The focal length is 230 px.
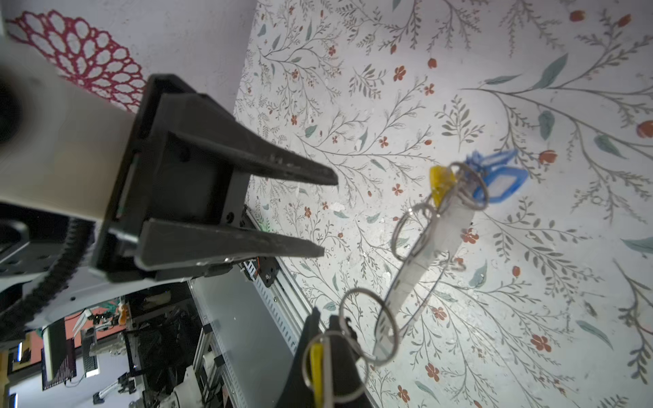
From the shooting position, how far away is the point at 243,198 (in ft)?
0.52

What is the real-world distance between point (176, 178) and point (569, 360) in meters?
0.33

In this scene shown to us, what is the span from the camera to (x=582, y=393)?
0.641ft

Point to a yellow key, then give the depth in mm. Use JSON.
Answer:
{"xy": [316, 364], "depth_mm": 67}

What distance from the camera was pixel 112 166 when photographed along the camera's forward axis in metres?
0.11

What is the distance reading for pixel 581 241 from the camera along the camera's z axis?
0.624ft

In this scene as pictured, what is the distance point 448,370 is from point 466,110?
27.8 centimetres

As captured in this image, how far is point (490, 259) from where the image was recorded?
9.21 inches

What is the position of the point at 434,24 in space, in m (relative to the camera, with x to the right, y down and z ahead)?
(0.123, -0.182, 0.255)

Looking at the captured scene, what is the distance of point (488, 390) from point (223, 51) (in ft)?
2.45

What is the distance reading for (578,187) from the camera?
0.19 meters

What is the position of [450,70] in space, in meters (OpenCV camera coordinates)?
(0.137, -0.130, 0.247)

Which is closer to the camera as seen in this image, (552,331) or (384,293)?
(552,331)

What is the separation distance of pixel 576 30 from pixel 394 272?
0.909ft

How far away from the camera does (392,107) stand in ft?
0.97

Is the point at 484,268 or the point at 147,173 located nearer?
the point at 147,173

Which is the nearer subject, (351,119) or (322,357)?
(322,357)

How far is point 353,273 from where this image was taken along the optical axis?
35.5 centimetres
